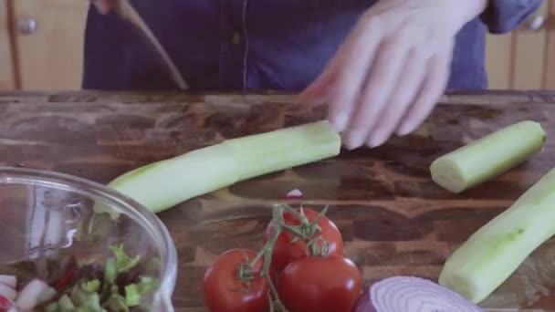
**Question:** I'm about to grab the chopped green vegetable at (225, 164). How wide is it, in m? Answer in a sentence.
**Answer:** Side to side, the width of the chopped green vegetable at (225, 164) is about 0.037 metres.

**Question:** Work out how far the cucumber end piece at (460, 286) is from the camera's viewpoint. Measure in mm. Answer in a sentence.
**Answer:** In this image, the depth of the cucumber end piece at (460, 286) is roughly 1110 millimetres.

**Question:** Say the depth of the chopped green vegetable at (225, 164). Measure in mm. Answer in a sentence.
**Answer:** In this image, the depth of the chopped green vegetable at (225, 164) is roughly 1245 millimetres.

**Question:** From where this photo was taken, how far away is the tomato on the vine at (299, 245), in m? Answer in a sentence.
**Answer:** The tomato on the vine at (299, 245) appears at a camera distance of 1.090 metres.

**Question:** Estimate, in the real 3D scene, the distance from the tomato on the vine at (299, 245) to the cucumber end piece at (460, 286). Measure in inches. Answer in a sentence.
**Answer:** The distance from the tomato on the vine at (299, 245) to the cucumber end piece at (460, 286) is 5.2 inches.

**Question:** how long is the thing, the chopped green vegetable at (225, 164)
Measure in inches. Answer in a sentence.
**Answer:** The estimated length of the chopped green vegetable at (225, 164) is 8.8 inches.

